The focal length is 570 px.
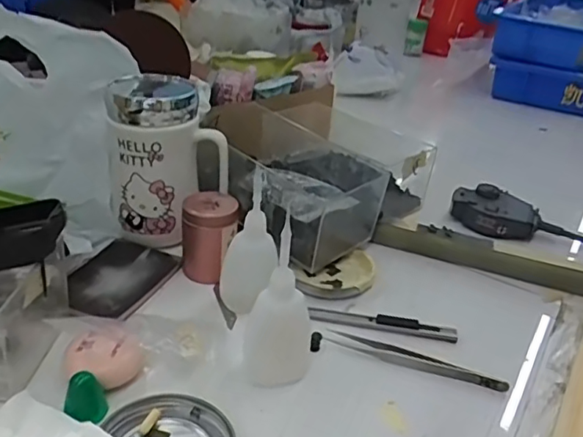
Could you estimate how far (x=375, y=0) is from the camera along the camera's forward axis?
1.07 meters

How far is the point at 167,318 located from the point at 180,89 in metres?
0.19

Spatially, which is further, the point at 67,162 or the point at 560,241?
the point at 560,241

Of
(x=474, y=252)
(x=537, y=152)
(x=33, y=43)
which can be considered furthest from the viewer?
(x=537, y=152)

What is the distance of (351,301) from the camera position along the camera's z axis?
0.47m

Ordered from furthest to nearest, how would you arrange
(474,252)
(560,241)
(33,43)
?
(560,241) → (474,252) → (33,43)

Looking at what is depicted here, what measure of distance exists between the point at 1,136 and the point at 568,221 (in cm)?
112.0

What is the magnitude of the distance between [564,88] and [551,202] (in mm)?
259

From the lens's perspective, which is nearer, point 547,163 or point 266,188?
point 266,188

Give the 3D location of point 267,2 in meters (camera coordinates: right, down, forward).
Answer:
(-0.034, -0.304, 0.800)

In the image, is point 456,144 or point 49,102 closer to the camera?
point 49,102

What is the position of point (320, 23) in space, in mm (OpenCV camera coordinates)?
(55, -371, 1085)

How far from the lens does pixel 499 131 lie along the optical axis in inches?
38.86

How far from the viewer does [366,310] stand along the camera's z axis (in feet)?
1.49

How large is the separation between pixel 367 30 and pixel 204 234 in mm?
819

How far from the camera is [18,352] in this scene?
0.39 metres

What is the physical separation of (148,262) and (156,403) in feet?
0.53

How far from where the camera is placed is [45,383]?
0.35 meters

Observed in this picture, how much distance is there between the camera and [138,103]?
456 mm

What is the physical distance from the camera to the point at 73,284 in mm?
451

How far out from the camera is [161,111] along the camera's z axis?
1.519 ft

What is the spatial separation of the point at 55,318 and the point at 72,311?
0.01 m

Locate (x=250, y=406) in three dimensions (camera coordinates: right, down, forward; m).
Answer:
(-0.026, 0.118, 0.357)
